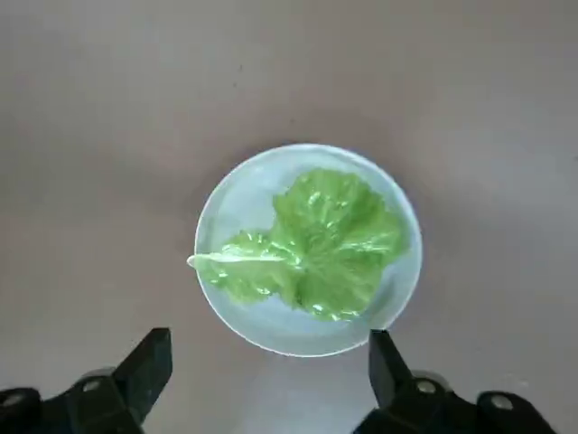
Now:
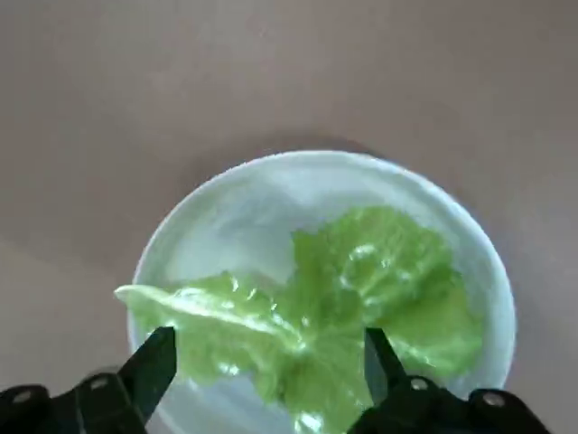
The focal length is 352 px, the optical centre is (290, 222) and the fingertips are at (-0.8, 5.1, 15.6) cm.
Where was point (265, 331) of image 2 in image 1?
[275, 260]
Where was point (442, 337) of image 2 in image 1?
[379, 233]
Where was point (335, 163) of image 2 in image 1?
[285, 152]
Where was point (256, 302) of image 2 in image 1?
[263, 243]
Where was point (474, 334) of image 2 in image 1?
[396, 225]
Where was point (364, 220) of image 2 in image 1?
[309, 180]
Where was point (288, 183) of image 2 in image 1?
[262, 170]
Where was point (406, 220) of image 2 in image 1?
[334, 172]
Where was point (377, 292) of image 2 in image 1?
[331, 218]
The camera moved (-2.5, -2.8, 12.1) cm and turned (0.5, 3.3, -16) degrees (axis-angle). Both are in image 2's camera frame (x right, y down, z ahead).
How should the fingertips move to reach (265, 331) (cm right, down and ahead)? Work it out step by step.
Same point in image 1: (275, 260)
Lens distortion: small
Corrected for the turn = (275, 260) rotated by (-0.5, -3.3, 16) degrees = (244, 255)
Parallax in y = 255 - 331 = -76 px
Pixels from centre = 255 - 222 = 33 px
Depth = (focal length × move down - pixels from centre × move ahead) / parallax = (352 × (-2.8) - 33 × 12.1) / (-76) = (-985.6 - 399.3) / (-76) = -1384.9 / (-76) = 18.2 cm
Right of the camera = (x - centre x) × depth / focal length = (265 - 290) × 18.2 / 352 = -1.3 cm
Down from the camera = (y - centre y) × depth / focal length = (331 - 222) × 18.2 / 352 = 5.6 cm
From the fingertips = (right, down, depth) - fingertips = (-1.3, 5.6, 18.2) - (-0.8, 5.1, 15.6) = (-0.5, 0.5, 2.6) cm
Is that point where the fingertips would close? no
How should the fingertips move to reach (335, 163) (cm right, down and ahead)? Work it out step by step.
Same point in image 1: (285, 152)
Lens distortion: small
Corrected for the turn = (285, 152) rotated by (-0.5, -3.3, 16) degrees = (284, 154)
Parallax in x = 284 - 335 = -51 px
Pixels from centre = 284 - 290 = -6 px
Depth = (focal length × move right - pixels from centre × move ahead) / parallax = (352 × (-2.5) - (-6) × 12.1) / (-51) = (-880 - (-72.6)) / (-51) = -807.4 / (-51) = 15.8 cm
Right of the camera = (x - centre x) × depth / focal length = (335 - 290) × 15.8 / 352 = 2.0 cm
Down from the camera = (y - centre y) × depth / focal length = (163 - 222) × 15.8 / 352 = -2.6 cm
From the fingertips = (right, down, depth) - fingertips = (2.0, -2.6, 15.8) - (-0.8, 5.1, 15.6) = (2.8, -7.7, 0.2) cm
Is that point where the fingertips would close? no
